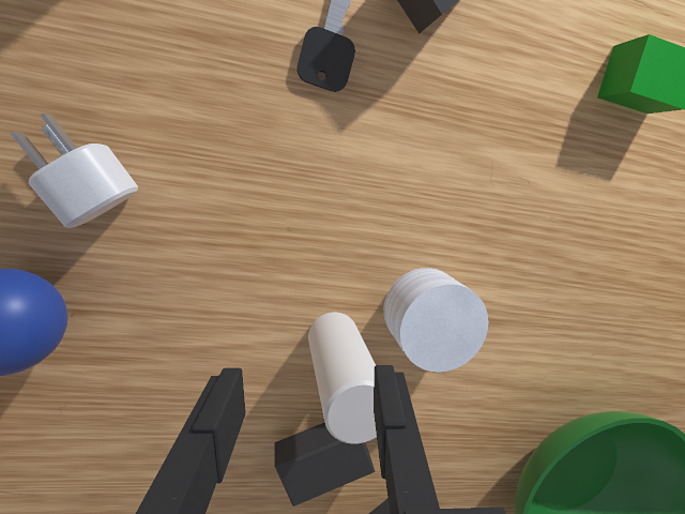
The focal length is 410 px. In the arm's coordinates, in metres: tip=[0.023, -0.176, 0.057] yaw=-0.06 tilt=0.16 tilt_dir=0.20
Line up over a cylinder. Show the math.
Cylinder: at (344, 377)
Where the gripper would land: (293, 291)
Gap right in the image ≈ 0.015 m
Gap up in the image ≈ -0.013 m
Image right, in the arm's axes = (cos(yaw), sin(yaw)) = (cos(-0.06), sin(-0.06)) = (0.998, -0.060)
Image up, in the arm's axes = (-sin(yaw), cos(yaw)) = (0.060, 0.998)
Move = gap right * image right + gap up * image up = 0.015 * (0.998, -0.060) + (-0.013) * (0.060, 0.998) = (0.014, -0.014) m
Target = tip + move = (0.023, -0.176) + (0.014, -0.014) = (0.037, -0.190) m
Distance to move = sqrt(0.014^2 + (-0.014)^2) = 0.01980 m
Already lined up (within 0.02 m)? 0.01980 < 0.02, so yes
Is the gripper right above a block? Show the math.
Block: at (318, 463)
Where the gripper would land: (293, 291)
Gap right in the image ≈ 0.009 m
Gap up in the image ≈ -0.086 m
Image right, in the arm's axes = (cos(yaw), sin(yaw)) = (cos(-0.06), sin(-0.06)) = (0.998, -0.060)
Image up, in the arm's axes = (-sin(yaw), cos(yaw)) = (0.060, 0.998)
Move = gap right * image right + gap up * image up = 0.009 * (0.998, -0.060) + (-0.086) * (0.060, 0.998) = (0.004, -0.086) m
Target = tip + move = (0.023, -0.176) + (0.004, -0.086) = (0.027, -0.262) m
Distance to move = sqrt(0.004^2 + (-0.086)^2) = 0.086 m
Lined up (within 0.02 m)? 0.086 >= 0.02, so no
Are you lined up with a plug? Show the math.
Plug: at (76, 177)
Where the gripper would land: (293, 291)
Gap right in the image ≈ -0.080 m
Gap up in the image ≈ 0.059 m
Image right, in the arm's axes = (cos(yaw), sin(yaw)) = (cos(-0.06), sin(-0.06)) = (0.998, -0.060)
Image up, in the arm's axes = (-sin(yaw), cos(yaw)) = (0.060, 0.998)
Move = gap right * image right + gap up * image up = -0.080 * (0.998, -0.060) + 0.059 * (0.060, 0.998) = (-0.076, 0.064) m
Target = tip + move = (0.023, -0.176) + (-0.076, 0.064) = (-0.053, -0.112) m
Distance to move = sqrt((-0.076)^2 + 0.064^2) = 0.099 m
Lined up (within 0.02 m)? 0.099 >= 0.02, so no
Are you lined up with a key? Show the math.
Key: at (328, 51)
Where the gripper would land: (293, 291)
Gap right in the image ≈ 0.019 m
Gap up in the image ≈ 0.111 m
Image right, in the arm's axes = (cos(yaw), sin(yaw)) = (cos(-0.06), sin(-0.06)) = (0.998, -0.060)
Image up, in the arm's axes = (-sin(yaw), cos(yaw)) = (0.060, 0.998)
Move = gap right * image right + gap up * image up = 0.019 * (0.998, -0.060) + 0.111 * (0.060, 0.998) = (0.026, 0.110) m
Target = tip + move = (0.023, -0.176) + (0.026, 0.110) = (0.049, -0.066) m
Distance to move = sqrt(0.026^2 + 0.110^2) = 0.113 m
Lined up (within 0.02 m)? 0.113 >= 0.02, so no
